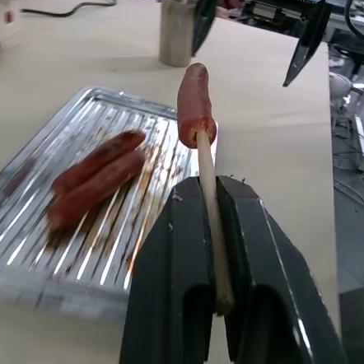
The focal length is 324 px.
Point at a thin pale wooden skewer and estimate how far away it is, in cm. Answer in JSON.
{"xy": [208, 184], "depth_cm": 9.2}
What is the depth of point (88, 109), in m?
0.30
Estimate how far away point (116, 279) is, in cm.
16.9
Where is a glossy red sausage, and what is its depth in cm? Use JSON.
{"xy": [194, 105], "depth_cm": 13.3}
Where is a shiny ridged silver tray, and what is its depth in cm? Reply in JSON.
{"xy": [21, 241], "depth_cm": 17.8}
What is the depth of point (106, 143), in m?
0.25
